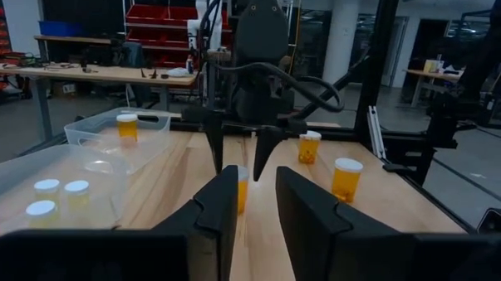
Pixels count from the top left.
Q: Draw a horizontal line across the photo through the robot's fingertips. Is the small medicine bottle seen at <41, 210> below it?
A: Yes.
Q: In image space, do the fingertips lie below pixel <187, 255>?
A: No.
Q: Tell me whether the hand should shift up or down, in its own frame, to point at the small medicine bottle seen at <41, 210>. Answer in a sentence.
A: Move the gripper down.
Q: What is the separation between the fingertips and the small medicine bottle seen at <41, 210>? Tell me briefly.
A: Close to 294 mm.
